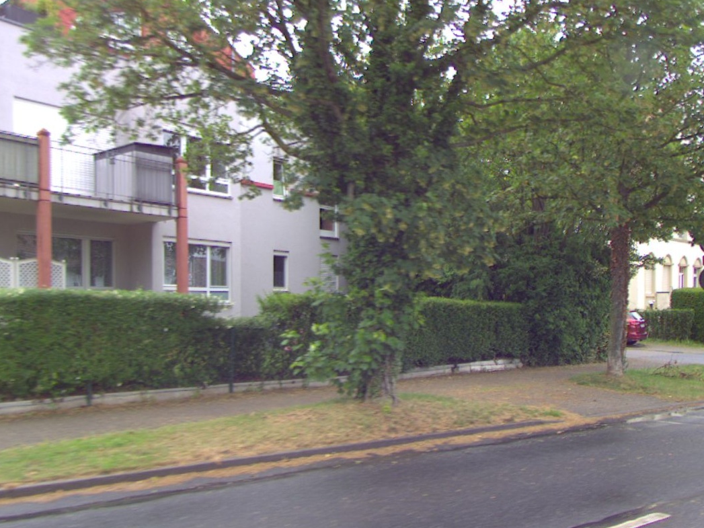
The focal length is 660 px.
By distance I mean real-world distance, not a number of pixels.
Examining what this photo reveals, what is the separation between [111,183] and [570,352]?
43.8ft

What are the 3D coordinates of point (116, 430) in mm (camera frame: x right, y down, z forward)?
(-2715, 1835, 7455)

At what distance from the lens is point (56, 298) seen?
9.50 m

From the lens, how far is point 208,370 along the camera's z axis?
1142 cm

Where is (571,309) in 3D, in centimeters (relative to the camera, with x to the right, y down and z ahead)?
(624, 126, 1894)

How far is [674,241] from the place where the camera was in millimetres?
44195

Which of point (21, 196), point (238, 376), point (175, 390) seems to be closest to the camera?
point (175, 390)

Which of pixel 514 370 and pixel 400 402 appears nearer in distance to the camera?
pixel 400 402

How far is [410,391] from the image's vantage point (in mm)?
10331

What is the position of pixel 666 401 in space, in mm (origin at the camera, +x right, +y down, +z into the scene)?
(5651, 2390, 11930)

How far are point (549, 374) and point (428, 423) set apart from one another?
683 cm

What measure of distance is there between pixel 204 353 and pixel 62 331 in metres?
2.49

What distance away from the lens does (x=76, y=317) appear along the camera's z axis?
9.73 meters

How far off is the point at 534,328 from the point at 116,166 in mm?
11485

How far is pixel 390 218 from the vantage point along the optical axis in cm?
881

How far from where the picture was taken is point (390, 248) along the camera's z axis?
9249 mm

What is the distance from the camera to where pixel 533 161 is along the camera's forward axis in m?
11.0

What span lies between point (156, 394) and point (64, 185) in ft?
23.9

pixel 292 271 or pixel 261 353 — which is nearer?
pixel 261 353

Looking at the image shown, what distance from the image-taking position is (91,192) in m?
13.9

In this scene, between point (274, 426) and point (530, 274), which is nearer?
point (274, 426)

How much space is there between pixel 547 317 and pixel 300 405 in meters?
10.9

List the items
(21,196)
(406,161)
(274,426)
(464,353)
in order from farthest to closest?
(464,353), (21,196), (406,161), (274,426)
